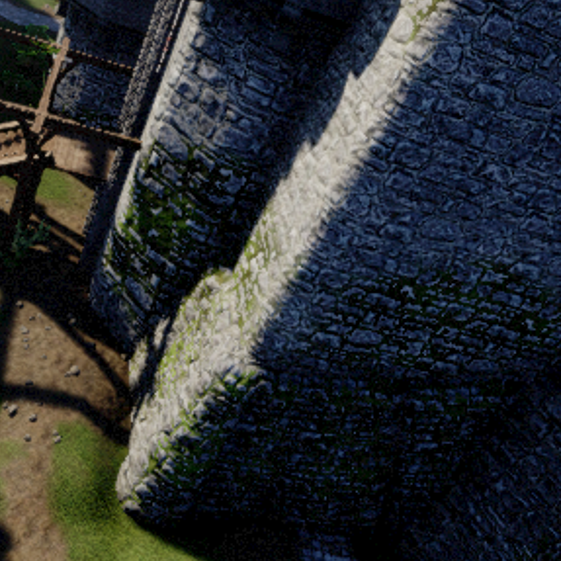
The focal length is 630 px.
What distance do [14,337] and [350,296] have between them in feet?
38.3

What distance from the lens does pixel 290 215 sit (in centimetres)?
1621

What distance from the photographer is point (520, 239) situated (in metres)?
15.6

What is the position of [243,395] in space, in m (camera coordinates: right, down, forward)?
(-1.11, 2.83, 17.03)

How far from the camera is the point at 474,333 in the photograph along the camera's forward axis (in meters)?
17.6

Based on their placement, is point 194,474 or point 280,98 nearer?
point 280,98

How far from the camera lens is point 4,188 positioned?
27.2m

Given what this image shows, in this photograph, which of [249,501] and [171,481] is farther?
[249,501]

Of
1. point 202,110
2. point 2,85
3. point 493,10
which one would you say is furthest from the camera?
point 2,85

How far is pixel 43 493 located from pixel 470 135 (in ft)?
47.4

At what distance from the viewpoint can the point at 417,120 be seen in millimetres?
12981

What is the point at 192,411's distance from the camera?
680 inches

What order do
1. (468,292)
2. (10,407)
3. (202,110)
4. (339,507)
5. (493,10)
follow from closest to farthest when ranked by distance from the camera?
(493,10), (468,292), (202,110), (10,407), (339,507)

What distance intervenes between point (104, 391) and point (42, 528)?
5008 mm

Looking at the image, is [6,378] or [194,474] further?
[6,378]

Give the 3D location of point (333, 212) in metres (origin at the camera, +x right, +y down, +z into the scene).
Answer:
(1.10, -1.64, 14.47)

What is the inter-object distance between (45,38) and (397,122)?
115 ft

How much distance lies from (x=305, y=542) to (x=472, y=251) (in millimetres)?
10034

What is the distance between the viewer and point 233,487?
19.0 m

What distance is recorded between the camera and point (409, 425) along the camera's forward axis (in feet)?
61.7

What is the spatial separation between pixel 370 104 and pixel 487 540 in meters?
12.4

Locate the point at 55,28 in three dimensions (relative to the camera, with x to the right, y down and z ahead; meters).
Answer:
(-16.78, -18.85, 42.40)

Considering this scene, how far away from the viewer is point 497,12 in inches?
460
